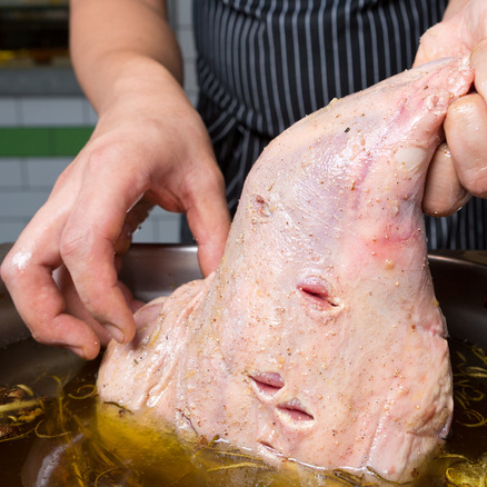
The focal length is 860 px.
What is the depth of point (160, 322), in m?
0.78
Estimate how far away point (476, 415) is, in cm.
74.6
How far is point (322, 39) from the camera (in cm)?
100.4
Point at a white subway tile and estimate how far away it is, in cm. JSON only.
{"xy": [52, 111], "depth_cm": 206.9}
